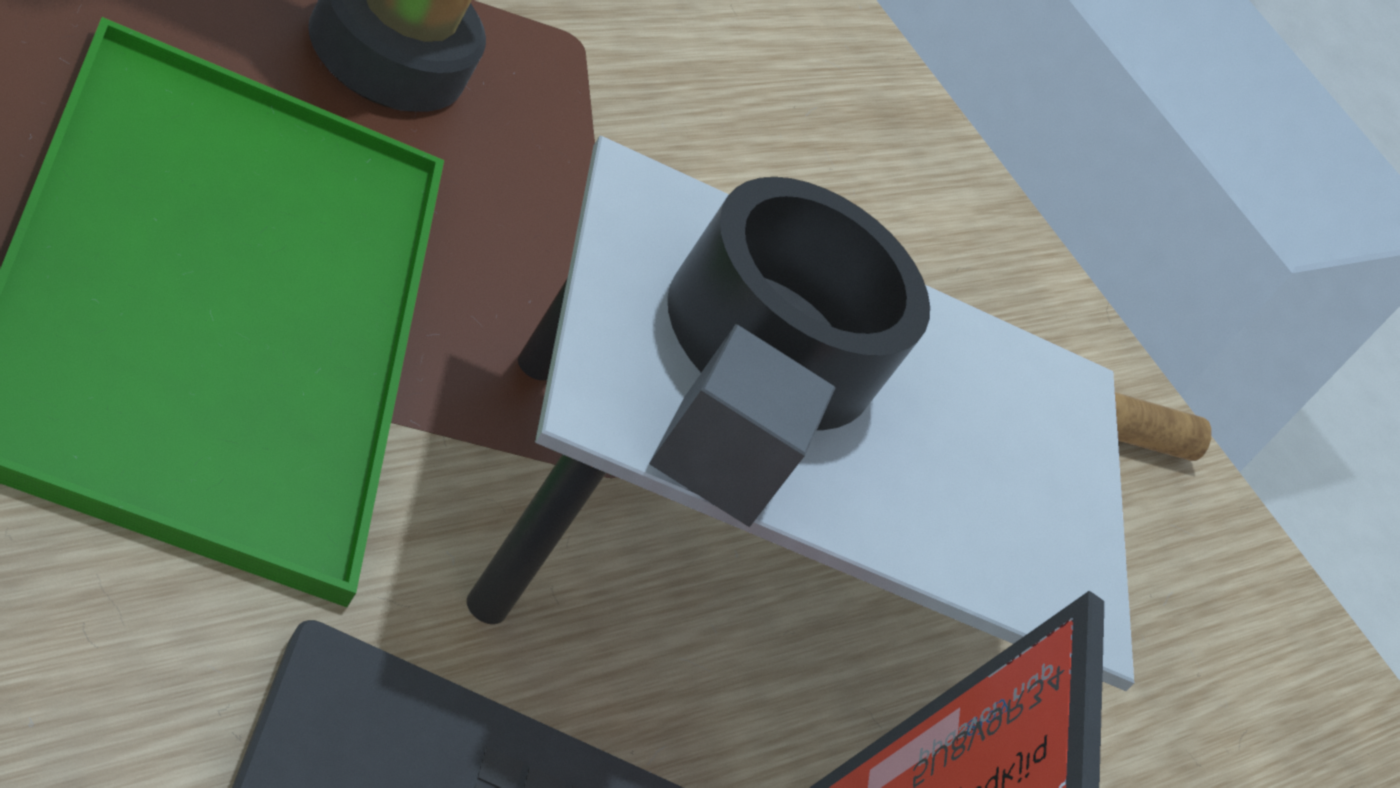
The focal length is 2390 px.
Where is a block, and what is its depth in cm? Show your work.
Pixel: (743, 426)
Endpoints: (700, 496), (788, 357)
Size in pixels = √((788 − 700)² + (496 − 357)²) = 165 px
Physical size ≈ 6.4 cm
Depth = focal length × physical size / size in pixels = 2390 × 6.4 / 165 = 92.7 cm
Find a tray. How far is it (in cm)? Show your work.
Pixel: (212, 314)
Endpoints: (14, 237), (400, 375)
Size in pixels = √((400 − 14)² + (375 − 237)²) = 410 px
Physical size ≈ 17.4 cm
Depth = focal length × physical size / size in pixels = 2390 × 17.4 / 410 = 101.4 cm
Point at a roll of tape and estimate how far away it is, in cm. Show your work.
Pixel: (816, 268)
Endpoints: (700, 236), (896, 367)
Size in pixels = √((896 − 700)² + (367 − 236)²) = 236 px
Physical size ≈ 9.6 cm
Depth = focal length × physical size / size in pixels = 2390 × 9.6 / 236 = 97.2 cm
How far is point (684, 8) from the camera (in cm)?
138.2
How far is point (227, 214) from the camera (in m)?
1.084
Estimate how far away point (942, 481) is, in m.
1.002
